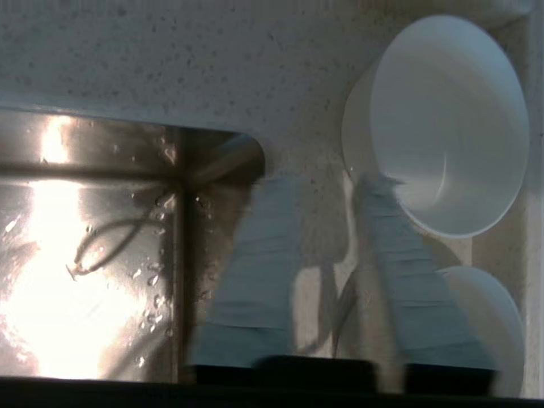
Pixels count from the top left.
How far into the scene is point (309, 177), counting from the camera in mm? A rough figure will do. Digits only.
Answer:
234
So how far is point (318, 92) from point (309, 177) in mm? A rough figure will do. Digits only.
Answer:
56
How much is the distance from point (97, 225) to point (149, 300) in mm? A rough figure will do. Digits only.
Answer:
100
